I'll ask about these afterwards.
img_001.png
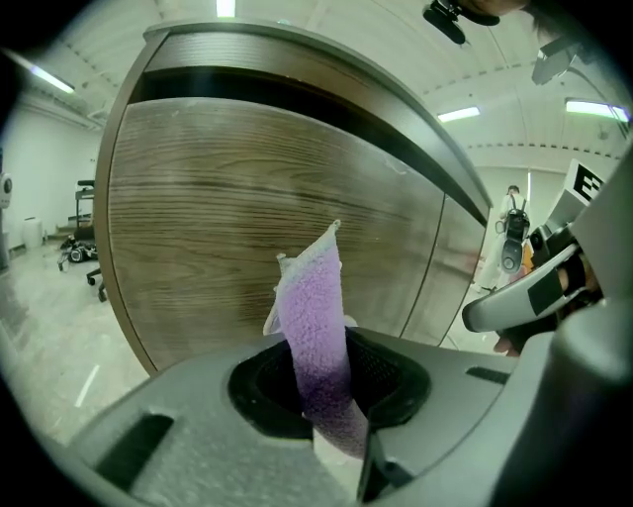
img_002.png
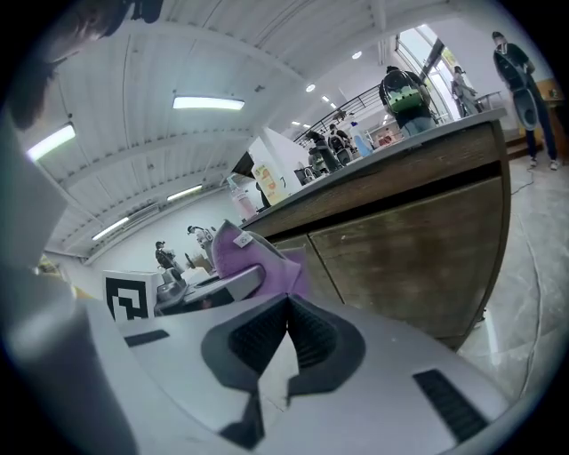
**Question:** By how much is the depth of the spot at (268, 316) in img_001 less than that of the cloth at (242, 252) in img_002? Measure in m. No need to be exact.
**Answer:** 0.06

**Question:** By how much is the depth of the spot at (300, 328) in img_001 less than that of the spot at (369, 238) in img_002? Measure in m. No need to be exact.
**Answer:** 0.16

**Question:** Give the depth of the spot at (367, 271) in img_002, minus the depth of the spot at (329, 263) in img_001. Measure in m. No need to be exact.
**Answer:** 0.19

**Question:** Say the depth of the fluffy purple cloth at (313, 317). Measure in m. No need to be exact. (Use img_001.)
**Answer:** 0.06

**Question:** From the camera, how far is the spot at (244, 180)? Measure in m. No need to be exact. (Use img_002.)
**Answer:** 5.48

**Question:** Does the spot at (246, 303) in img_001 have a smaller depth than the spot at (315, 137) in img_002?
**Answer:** Yes.

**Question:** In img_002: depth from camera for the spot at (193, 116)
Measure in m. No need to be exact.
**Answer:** 1.74

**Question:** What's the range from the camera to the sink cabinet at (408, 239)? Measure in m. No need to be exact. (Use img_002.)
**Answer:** 0.18

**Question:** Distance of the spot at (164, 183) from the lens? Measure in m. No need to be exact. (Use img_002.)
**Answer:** 2.94

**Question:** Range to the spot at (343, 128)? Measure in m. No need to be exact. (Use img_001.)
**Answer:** 0.11

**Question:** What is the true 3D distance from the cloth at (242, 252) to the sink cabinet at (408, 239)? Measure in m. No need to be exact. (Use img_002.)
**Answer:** 0.27

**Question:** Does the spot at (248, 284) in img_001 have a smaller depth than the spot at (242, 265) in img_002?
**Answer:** Yes.

